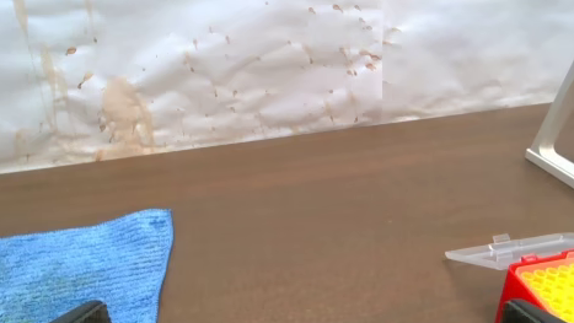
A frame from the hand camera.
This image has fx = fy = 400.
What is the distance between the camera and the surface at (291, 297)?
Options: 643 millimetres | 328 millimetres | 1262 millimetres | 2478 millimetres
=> 328 millimetres
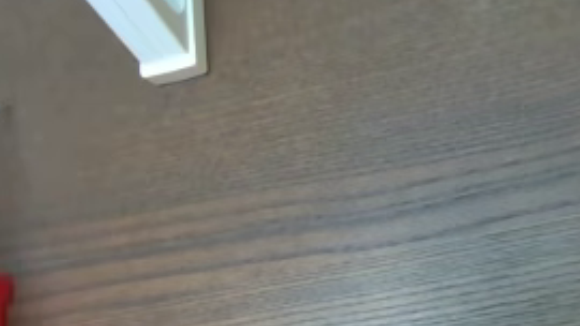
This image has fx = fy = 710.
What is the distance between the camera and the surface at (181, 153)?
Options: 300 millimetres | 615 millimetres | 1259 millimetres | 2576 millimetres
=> 300 millimetres
